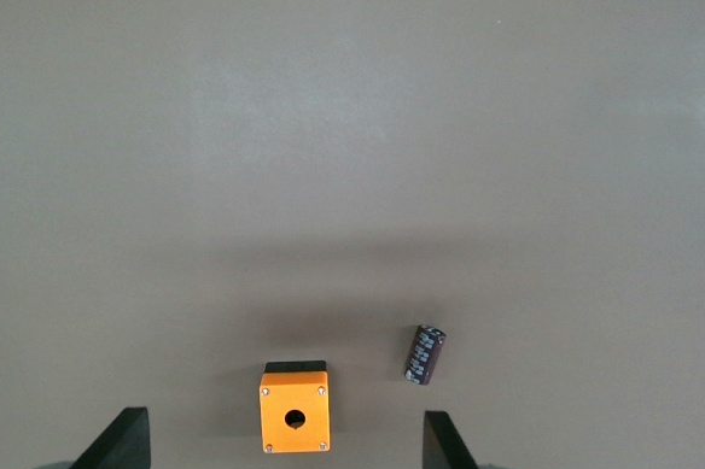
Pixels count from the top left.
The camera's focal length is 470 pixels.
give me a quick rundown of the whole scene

A plain grey surface fills the view, mostly empty in the upper part. Near the bottom there's an orange and black box with a round hole and corner screws, and to its right a small dark cylinder with light markings that looks like a capacitor. Two dark gripper fingers poke in from the bottom edge.

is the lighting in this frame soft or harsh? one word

Soft

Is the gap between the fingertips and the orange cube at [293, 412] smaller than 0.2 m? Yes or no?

No

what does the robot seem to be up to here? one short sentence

It looks like the open gripper is over a surface with parts on it, possibly about to pick one up.

